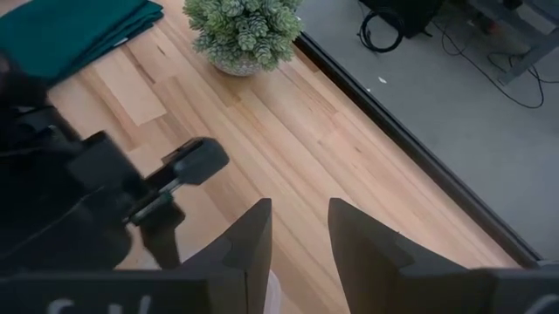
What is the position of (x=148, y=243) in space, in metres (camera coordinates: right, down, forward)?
(-0.078, 0.051, 0.171)

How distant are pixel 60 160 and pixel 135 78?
0.936ft

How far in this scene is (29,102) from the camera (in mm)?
147

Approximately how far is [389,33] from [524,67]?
3.419 ft

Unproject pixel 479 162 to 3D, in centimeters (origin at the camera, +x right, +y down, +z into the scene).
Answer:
(122.6, 2.1, 170.5)

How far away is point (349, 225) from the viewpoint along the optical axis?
3.26 inches

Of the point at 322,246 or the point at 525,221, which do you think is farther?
the point at 525,221

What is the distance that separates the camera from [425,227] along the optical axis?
37.8 cm

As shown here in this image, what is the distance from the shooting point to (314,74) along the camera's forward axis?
468 mm

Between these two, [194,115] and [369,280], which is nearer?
[369,280]

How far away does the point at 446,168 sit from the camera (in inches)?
16.38

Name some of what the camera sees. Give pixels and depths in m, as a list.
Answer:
- dark green folded cloth [71, 25]: 0.378 m
- spiky green plant [244, 31]: 0.322 m

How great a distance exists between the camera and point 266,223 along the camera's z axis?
0.084 metres

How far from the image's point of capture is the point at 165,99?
1.230ft

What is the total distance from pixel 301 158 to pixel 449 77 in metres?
2.134

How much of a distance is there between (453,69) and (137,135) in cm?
238.4

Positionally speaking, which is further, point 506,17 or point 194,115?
point 506,17

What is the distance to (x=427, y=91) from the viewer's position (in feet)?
6.239
